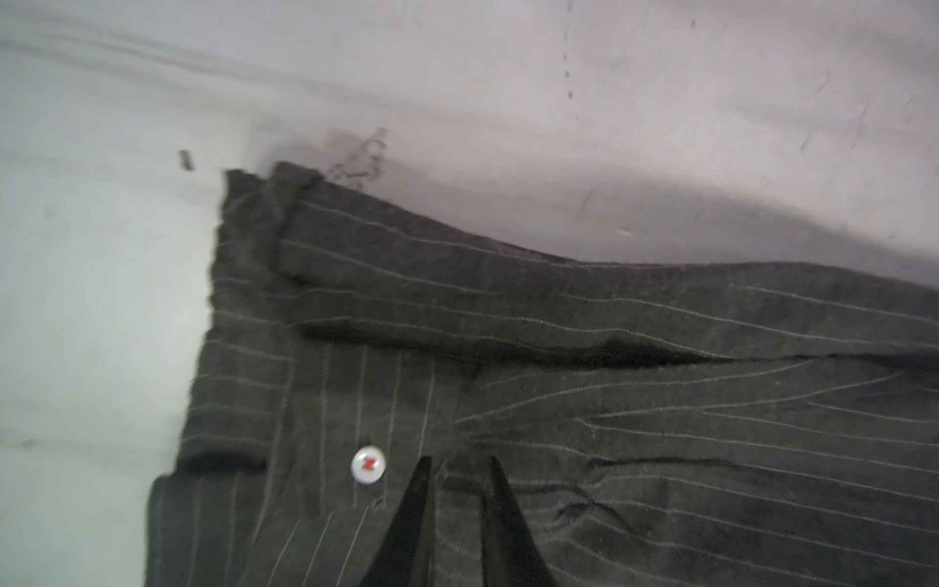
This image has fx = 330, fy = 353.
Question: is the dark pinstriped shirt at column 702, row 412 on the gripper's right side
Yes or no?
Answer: Yes

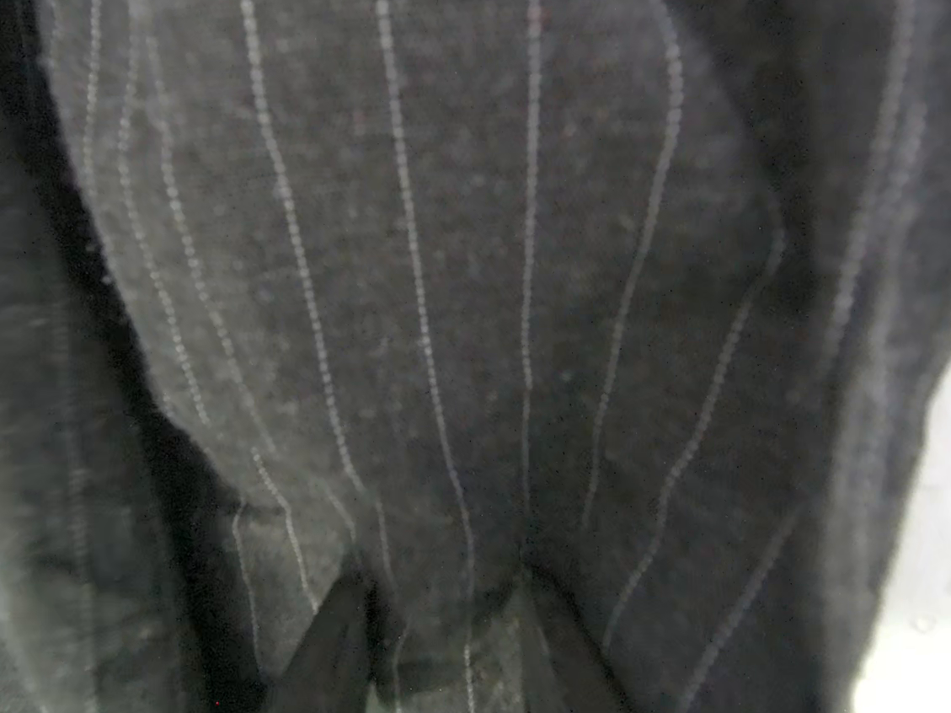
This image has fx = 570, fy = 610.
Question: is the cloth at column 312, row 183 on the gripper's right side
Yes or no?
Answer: No

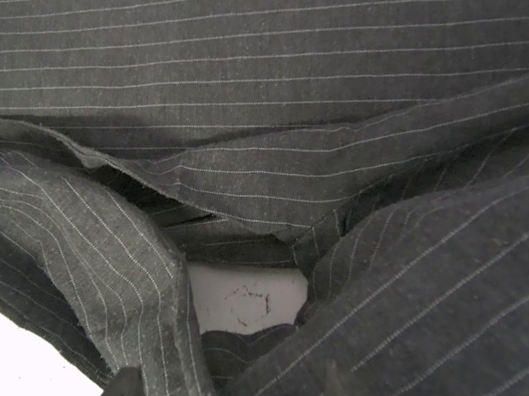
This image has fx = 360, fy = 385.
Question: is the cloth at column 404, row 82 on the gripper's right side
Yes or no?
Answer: Yes

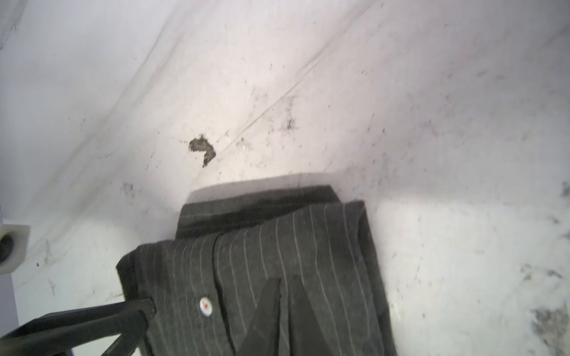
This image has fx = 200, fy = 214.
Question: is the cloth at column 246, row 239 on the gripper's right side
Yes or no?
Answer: No

